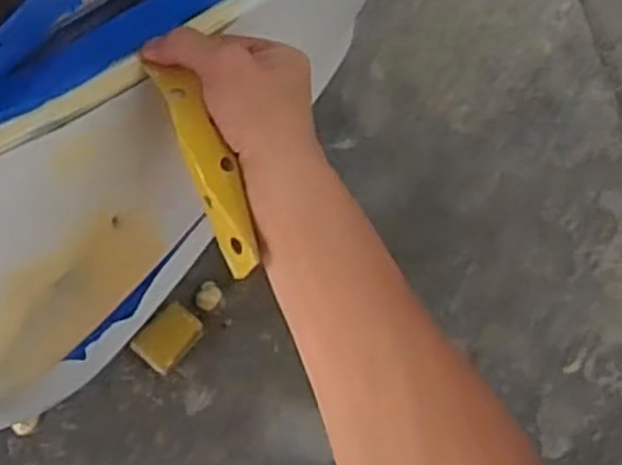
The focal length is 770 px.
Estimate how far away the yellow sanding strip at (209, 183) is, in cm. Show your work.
Edge pixels: (167, 66), (252, 273)
Physical size ≈ 11.6 cm
Size in the image = √((252 - 167)² + (273 - 66)²) = 224 px
Depth = focal length · physical size / size in the image = 770 · 11.6 / 224 = 39.9 cm
